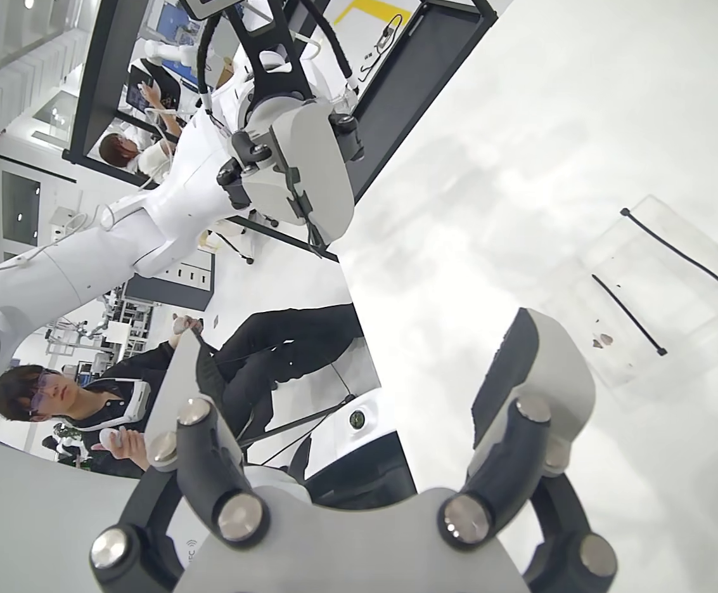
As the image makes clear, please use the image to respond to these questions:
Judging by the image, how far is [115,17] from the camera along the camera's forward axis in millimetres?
489

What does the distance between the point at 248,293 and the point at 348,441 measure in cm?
182.1

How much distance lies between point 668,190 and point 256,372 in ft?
3.433

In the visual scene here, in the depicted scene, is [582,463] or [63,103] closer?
[582,463]

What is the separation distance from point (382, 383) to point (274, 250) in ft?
6.448

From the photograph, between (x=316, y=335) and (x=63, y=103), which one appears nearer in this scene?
(x=316, y=335)

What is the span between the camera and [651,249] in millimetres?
223

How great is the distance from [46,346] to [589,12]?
161.65 inches

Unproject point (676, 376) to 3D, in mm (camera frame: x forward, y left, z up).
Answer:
(199, -226, -58)

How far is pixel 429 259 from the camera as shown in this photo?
39.7 cm

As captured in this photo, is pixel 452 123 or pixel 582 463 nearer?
pixel 582 463

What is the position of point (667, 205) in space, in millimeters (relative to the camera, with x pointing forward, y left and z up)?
(219, -244, 71)

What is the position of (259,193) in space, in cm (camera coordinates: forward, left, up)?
(14.8, 4.9, 4.9)

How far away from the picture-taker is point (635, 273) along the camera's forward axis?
229 mm

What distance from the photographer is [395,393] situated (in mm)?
395

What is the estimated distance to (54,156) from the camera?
316.5 cm

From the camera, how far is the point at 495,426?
0.239ft

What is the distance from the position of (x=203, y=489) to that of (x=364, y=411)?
2.416ft

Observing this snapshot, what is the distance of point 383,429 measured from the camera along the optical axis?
2.331 feet

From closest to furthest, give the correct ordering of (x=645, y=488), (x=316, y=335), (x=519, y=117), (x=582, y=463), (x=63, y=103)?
1. (x=645, y=488)
2. (x=582, y=463)
3. (x=519, y=117)
4. (x=316, y=335)
5. (x=63, y=103)

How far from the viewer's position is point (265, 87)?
21.4cm

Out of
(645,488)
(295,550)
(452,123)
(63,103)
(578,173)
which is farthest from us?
(63,103)

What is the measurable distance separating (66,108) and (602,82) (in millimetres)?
5304
